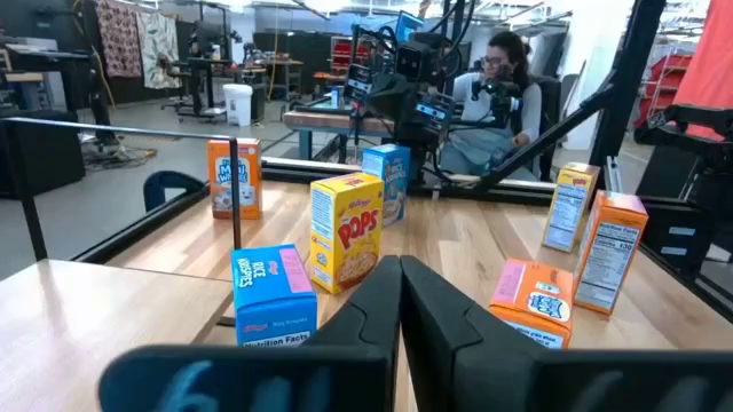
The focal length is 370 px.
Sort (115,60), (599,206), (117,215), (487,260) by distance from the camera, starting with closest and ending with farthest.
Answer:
1. (599,206)
2. (487,260)
3. (117,215)
4. (115,60)

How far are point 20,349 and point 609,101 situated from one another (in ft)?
2.793

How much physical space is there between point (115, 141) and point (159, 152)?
1.687 feet

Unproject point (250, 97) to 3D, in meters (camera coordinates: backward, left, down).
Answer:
(-4.448, 1.428, -1.340)

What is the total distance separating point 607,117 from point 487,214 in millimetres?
288

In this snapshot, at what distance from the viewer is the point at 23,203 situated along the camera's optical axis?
0.335m

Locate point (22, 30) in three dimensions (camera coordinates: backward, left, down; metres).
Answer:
(-3.298, 3.102, -1.602)

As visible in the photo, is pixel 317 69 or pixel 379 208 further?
pixel 317 69

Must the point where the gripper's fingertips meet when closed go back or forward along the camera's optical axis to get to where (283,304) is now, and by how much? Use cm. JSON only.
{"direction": "forward", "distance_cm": 9.1}

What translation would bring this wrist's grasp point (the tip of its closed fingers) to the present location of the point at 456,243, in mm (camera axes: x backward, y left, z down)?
(-451, -122, 32)

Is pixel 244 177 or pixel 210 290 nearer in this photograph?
pixel 210 290

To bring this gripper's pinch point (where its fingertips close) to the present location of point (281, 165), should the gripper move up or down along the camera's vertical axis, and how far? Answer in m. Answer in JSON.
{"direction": "up", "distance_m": 0.118}

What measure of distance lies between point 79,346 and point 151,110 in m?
5.272

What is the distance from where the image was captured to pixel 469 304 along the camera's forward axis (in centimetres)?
7.3

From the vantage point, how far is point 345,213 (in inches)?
15.35

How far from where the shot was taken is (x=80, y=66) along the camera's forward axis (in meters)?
3.595

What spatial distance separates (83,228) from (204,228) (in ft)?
7.762

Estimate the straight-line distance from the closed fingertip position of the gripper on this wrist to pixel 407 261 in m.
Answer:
0.010

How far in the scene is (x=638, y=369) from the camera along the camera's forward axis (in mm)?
36

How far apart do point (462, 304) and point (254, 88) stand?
4.897 metres

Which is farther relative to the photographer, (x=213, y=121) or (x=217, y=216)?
(x=213, y=121)

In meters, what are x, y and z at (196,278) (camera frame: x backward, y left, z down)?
(-0.347, 0.162, 0.065)

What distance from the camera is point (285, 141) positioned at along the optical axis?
4.086 metres

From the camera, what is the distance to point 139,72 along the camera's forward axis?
4294mm

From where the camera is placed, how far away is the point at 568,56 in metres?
4.518

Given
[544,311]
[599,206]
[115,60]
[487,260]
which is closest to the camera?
[544,311]

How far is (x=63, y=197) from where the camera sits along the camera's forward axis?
273.6 centimetres
